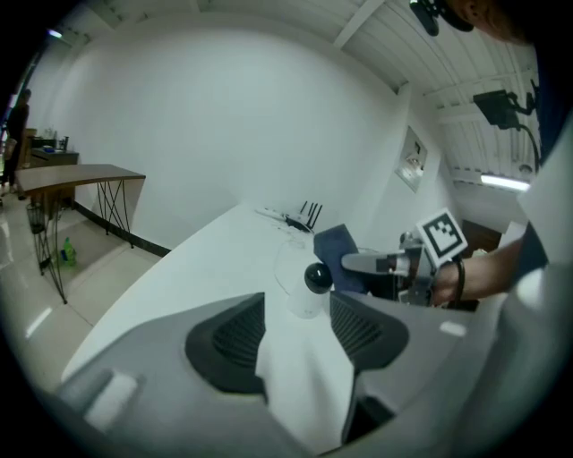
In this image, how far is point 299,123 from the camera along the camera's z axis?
0.988m

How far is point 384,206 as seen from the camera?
1.140m

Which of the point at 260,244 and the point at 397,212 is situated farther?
the point at 397,212

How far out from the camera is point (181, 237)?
107.8 cm

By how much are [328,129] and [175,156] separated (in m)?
1.356

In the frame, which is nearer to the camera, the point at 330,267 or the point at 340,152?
the point at 330,267

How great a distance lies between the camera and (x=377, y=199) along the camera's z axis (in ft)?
3.710

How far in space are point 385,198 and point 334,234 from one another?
1216 mm

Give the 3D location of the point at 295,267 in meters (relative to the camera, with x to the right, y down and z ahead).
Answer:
(0.017, 0.139, 0.463)

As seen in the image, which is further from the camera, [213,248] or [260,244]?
[260,244]

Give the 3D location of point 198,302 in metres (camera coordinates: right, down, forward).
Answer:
(-0.164, 0.133, 0.193)

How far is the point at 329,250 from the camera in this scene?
0.248 meters

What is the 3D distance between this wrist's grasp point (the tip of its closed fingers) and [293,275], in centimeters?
30.9

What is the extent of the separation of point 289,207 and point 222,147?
78.0 cm

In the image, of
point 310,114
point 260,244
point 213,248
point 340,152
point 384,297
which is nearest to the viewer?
point 384,297

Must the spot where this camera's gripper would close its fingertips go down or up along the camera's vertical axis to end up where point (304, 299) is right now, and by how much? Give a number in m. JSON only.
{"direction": "down", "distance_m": 0.094}

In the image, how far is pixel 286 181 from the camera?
113.3 centimetres

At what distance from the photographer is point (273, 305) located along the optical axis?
0.877 feet

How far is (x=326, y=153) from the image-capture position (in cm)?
111.1

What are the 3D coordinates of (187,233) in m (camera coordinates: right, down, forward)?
(-0.967, 0.050, 1.080)

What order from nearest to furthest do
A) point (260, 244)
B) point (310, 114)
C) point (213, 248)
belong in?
point (213, 248) → point (260, 244) → point (310, 114)

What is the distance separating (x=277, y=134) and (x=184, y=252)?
111.0 cm

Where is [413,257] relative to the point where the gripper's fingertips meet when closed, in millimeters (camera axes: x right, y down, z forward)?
(169, -10, 44)

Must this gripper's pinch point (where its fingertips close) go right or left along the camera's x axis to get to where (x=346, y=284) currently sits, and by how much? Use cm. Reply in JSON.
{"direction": "right", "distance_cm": 9.1}

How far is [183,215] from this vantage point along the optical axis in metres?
1.024

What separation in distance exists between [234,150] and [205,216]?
0.614 m

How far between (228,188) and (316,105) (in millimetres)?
1077
